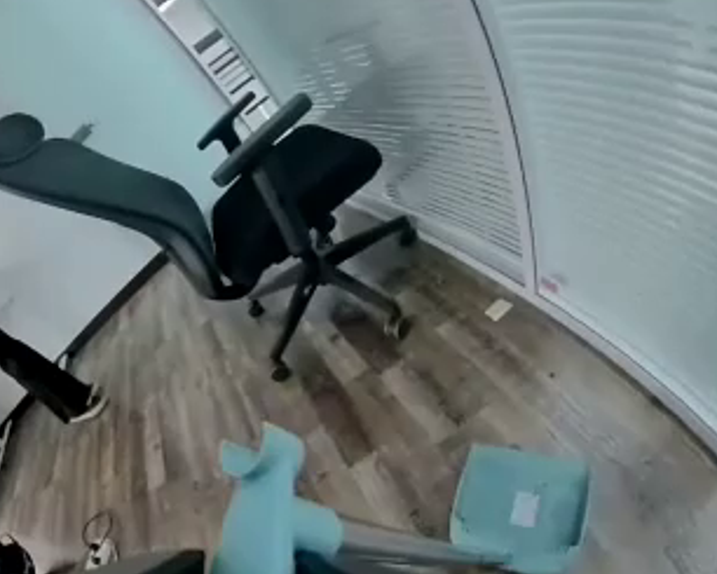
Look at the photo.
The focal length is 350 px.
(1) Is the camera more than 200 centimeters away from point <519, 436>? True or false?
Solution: false
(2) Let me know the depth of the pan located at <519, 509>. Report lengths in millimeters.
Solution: Maybe 583 millimeters.
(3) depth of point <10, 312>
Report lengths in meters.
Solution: Around 1.81 meters.
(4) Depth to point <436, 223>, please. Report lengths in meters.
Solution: It's roughly 1.18 meters from the lens.
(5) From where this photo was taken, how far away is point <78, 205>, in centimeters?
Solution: 60 centimeters from the camera.
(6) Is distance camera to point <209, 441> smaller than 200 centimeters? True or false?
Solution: true
